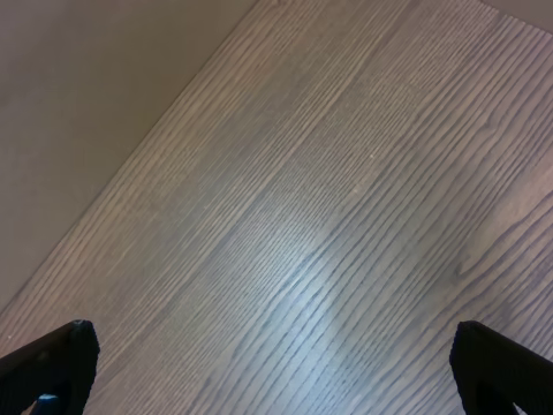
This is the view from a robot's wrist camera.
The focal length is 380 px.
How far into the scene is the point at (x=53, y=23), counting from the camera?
30.3 centimeters
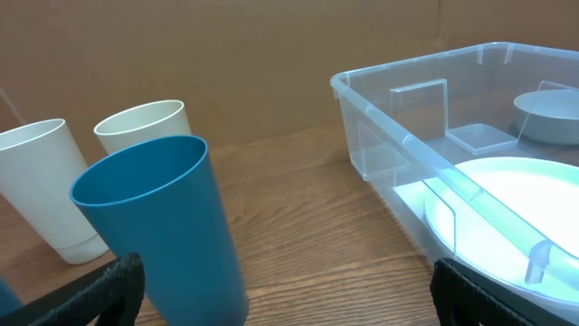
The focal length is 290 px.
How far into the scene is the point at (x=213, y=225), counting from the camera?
20.2 centimeters
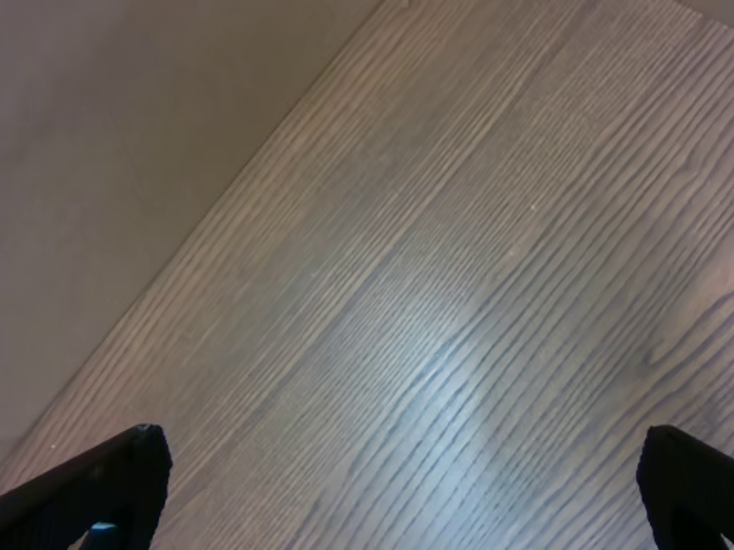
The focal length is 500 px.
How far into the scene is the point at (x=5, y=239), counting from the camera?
35.3 centimeters
